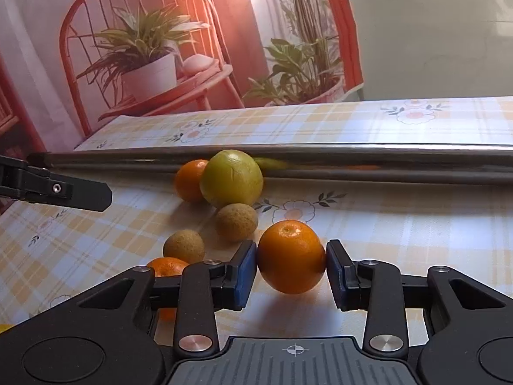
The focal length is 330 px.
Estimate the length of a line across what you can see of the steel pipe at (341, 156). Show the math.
Real size ≈ 2.6 cm
Edge pixels: (341, 179), (342, 143)
Size in the image = √((342 − 341)² + (179 − 143)²) = 36 px
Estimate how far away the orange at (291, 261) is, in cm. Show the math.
Real size ≈ 3.3 cm
Edge pixels: (274, 223), (306, 291)
Size in the image = √((306 − 274)² + (291 − 223)²) = 75 px
Distance from the camera = focal length × real size ÷ size in the image = 330 × 3.3 ÷ 75 = 14.5 cm
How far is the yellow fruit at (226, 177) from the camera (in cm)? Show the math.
Real size ≈ 4.5 cm
Edge pixels: (200, 181), (262, 174)
Size in the image = √((262 − 200)² + (181 − 174)²) = 62 px
Distance from the camera = focal length × real size ÷ size in the image = 330 × 4.5 ÷ 62 = 24.0 cm
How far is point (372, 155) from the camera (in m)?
0.218
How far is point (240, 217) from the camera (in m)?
0.210
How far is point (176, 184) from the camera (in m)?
0.262
